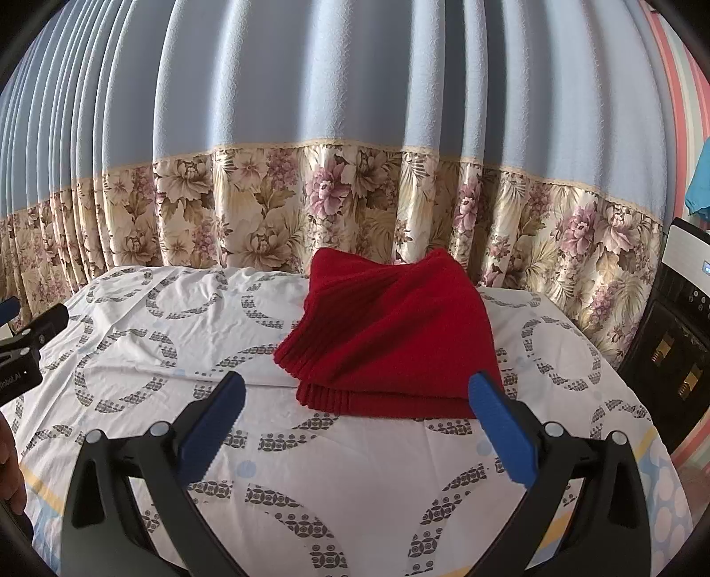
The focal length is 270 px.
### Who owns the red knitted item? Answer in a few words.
Can't tell from the image

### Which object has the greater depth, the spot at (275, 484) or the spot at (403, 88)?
the spot at (403, 88)

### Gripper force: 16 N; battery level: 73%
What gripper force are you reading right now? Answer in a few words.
16 N

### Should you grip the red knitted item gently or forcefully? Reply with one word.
Gently

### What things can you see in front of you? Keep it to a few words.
Folded red knit fabric, patterned cover, curtains, grippers

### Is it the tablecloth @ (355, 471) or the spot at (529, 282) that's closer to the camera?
the tablecloth @ (355, 471)

